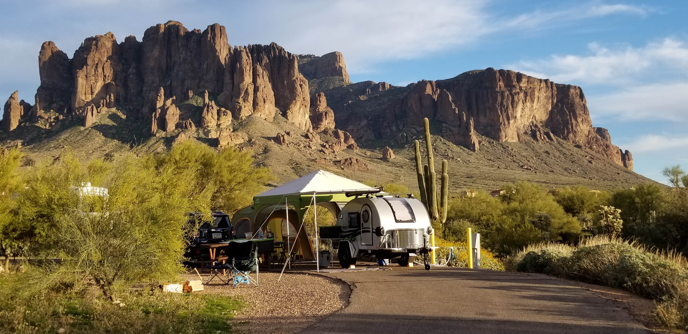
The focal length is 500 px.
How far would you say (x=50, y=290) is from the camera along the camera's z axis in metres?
8.06

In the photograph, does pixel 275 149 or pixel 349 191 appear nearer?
pixel 349 191

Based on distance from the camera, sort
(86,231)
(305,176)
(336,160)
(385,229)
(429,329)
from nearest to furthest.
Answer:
(429,329), (86,231), (385,229), (305,176), (336,160)

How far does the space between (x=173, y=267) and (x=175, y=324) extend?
2368 millimetres

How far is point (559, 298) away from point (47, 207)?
27.8 ft

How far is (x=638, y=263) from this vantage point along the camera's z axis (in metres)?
8.89

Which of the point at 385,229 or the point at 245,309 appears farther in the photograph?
the point at 385,229

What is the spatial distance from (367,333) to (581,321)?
284 cm

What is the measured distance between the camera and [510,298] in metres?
8.09

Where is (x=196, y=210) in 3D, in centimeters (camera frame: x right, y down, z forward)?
(-310, 91, 1060)

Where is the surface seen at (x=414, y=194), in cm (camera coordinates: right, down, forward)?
(534, 206, 3803)

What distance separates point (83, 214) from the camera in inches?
316

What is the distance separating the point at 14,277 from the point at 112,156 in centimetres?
324

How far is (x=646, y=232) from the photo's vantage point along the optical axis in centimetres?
1911

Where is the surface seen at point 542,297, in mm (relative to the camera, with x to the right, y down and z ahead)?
(3209, 2118, 8148)

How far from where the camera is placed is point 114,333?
6164 mm

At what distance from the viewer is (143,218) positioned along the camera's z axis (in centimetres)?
835

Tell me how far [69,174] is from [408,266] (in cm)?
864

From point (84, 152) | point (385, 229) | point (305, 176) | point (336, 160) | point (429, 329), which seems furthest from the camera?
point (336, 160)

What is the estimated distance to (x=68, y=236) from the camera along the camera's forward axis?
25.0ft

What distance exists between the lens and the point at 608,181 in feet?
262

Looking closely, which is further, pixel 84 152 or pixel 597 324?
pixel 84 152

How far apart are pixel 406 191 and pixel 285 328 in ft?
95.6
